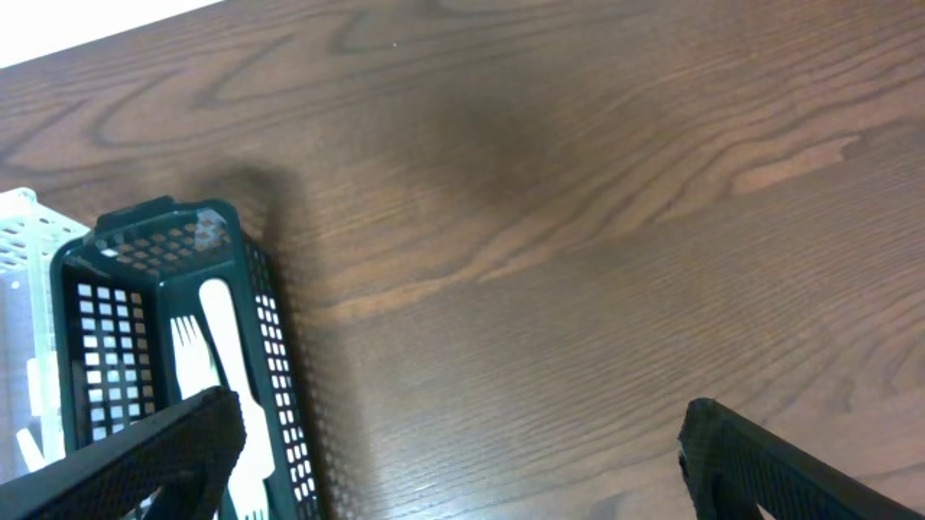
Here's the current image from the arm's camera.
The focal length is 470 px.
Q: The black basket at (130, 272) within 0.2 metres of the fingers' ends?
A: No
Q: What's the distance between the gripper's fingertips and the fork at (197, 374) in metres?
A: About 0.339 metres from the fork at (197, 374).
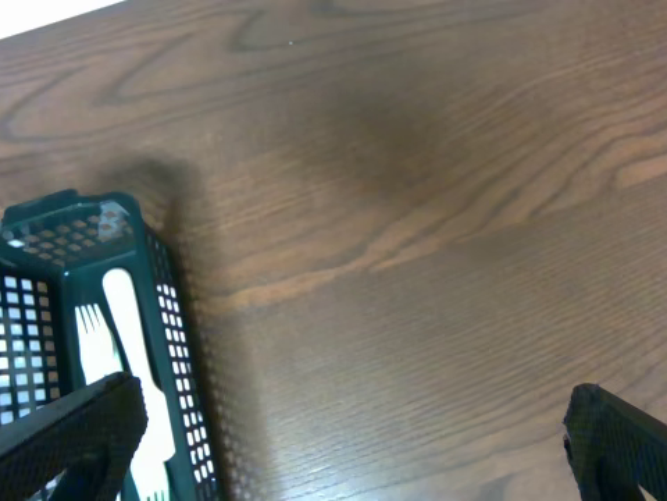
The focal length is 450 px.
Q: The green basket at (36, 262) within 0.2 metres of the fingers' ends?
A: No
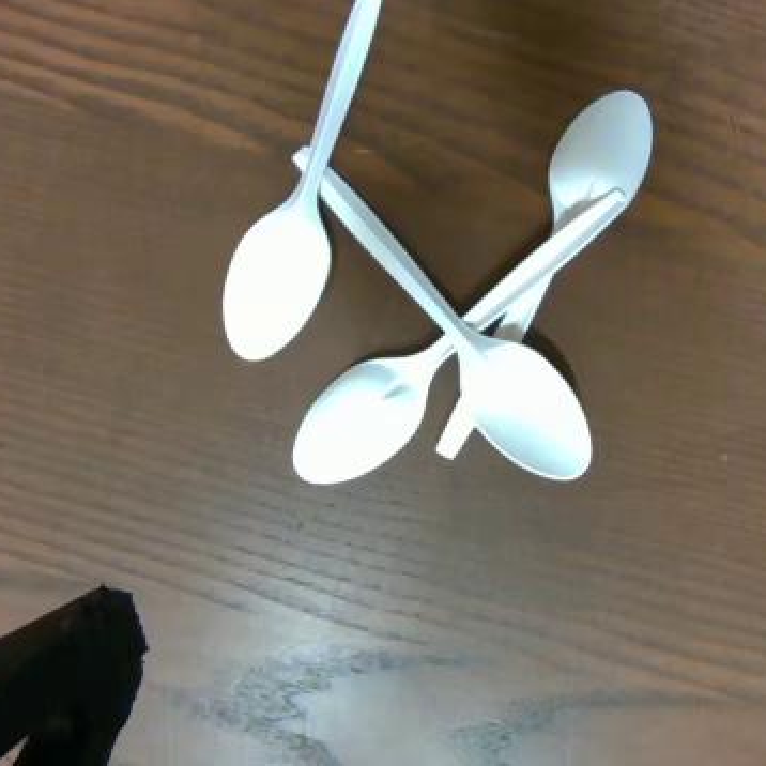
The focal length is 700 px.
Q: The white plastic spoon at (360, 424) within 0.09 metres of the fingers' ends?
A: No
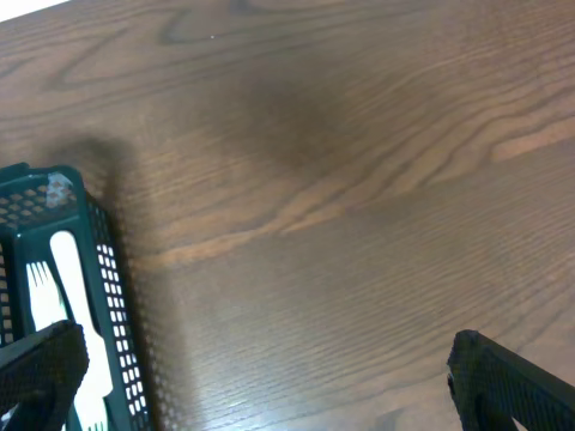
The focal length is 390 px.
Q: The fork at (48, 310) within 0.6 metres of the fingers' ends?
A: Yes
